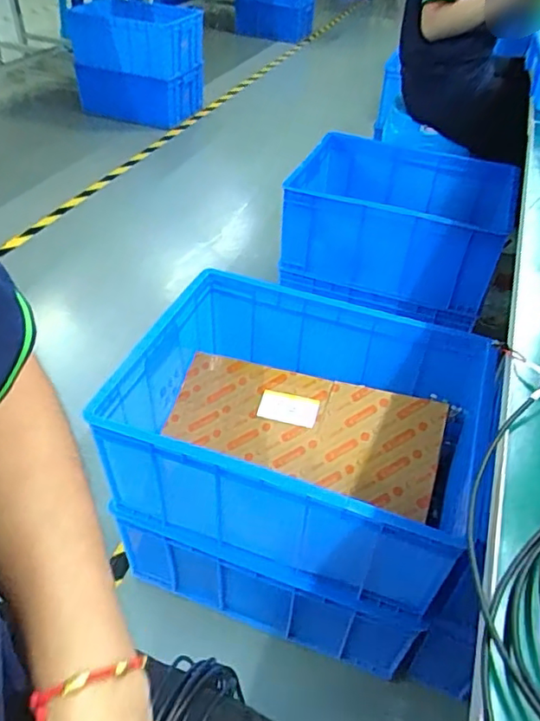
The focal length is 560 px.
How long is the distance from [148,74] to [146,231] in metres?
0.859

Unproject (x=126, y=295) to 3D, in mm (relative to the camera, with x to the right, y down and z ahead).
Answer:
(-558, -251, 2172)

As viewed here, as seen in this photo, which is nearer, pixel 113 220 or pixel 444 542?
pixel 444 542

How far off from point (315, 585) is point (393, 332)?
431 millimetres

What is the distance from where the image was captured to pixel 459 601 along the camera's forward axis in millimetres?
794

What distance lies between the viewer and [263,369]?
998 mm

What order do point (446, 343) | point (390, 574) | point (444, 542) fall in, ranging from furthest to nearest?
1. point (446, 343)
2. point (390, 574)
3. point (444, 542)

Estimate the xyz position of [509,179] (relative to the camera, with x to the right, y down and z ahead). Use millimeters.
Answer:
(633, -477, 1475)

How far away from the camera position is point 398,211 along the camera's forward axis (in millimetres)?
1263

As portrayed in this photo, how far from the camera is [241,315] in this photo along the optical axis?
1.052m

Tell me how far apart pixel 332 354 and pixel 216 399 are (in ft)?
0.746

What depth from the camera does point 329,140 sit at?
1566 mm

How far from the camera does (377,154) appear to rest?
62.14 inches

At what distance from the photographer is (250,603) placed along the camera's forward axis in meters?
0.993

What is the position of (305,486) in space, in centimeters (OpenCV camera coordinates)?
(4.3, 15.5, 68.9)

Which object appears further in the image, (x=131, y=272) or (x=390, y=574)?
(x=131, y=272)

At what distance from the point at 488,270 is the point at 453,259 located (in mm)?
82

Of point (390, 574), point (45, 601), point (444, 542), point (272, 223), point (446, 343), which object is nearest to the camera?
point (45, 601)

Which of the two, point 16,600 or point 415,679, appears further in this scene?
point 415,679

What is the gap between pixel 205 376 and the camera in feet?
3.364

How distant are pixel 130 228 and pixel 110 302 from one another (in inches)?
12.29

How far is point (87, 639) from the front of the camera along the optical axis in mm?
277

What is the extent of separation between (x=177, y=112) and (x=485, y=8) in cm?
157.5
